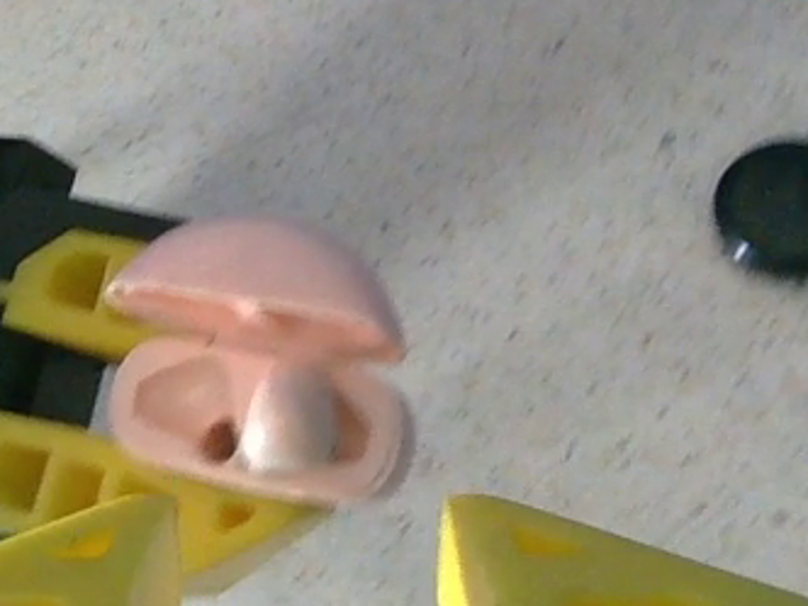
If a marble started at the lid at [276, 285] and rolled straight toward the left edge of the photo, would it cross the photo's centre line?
no
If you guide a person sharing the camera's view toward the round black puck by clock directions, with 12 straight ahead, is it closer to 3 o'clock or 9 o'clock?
3 o'clock
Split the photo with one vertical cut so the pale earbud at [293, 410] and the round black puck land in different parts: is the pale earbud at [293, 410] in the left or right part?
left
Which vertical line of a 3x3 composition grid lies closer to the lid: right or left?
left
